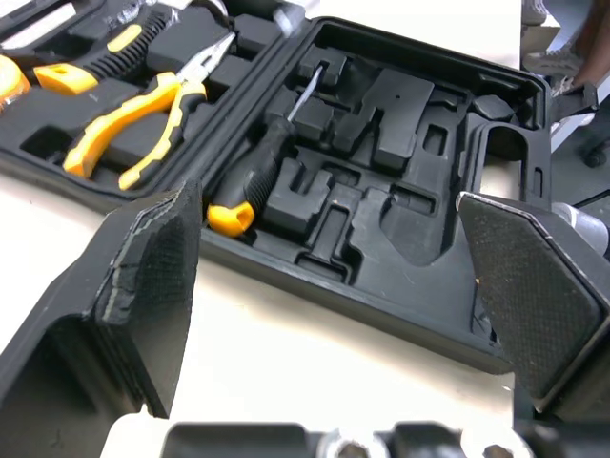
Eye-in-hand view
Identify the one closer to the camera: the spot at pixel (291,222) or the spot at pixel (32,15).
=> The spot at pixel (291,222) is closer to the camera.
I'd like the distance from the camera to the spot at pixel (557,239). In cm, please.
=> Roughly 6.7 centimeters from the viewpoint.
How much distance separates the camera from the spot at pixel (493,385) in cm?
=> About 18.0 centimeters from the camera.
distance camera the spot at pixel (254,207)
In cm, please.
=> Estimated at 20.1 centimeters.
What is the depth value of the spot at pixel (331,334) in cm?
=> About 19.1 centimeters from the camera.
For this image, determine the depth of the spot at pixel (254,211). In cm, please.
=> Looks like 20.2 centimeters.
